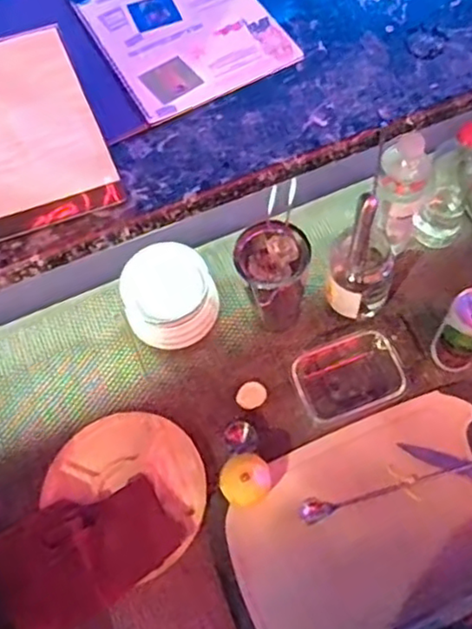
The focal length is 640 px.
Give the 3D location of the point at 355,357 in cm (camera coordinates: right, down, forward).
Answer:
(16.3, 5.8, 86.4)

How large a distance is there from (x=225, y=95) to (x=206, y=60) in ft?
0.20

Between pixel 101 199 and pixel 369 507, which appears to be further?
pixel 369 507

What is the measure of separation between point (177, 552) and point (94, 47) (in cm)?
61.5

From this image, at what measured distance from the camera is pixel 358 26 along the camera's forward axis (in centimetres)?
76.6

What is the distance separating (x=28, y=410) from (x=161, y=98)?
1.507ft

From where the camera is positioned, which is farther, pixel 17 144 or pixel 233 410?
pixel 233 410

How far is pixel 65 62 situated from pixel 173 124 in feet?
0.69

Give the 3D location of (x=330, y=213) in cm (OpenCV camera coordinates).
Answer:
(15.0, -16.1, 99.4)

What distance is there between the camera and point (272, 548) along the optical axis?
0.79 metres

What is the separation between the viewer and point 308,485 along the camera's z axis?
2.658 feet

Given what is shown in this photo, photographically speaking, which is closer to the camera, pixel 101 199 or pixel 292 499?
pixel 101 199

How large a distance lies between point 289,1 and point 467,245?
1.418 ft

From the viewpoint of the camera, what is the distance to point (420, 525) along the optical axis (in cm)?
78.7

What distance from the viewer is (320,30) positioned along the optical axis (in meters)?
0.76

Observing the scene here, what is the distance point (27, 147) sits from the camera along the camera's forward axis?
0.59 m

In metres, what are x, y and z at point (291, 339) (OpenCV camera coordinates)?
(0.079, 0.033, 0.889)

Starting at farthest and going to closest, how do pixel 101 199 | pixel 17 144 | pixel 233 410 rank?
pixel 233 410
pixel 101 199
pixel 17 144

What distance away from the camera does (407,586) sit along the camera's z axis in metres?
0.77

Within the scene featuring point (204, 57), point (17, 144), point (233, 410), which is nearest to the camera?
point (17, 144)

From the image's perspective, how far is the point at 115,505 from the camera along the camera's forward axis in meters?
0.79

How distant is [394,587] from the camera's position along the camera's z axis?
0.77 meters

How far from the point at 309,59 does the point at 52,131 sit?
33.3 centimetres
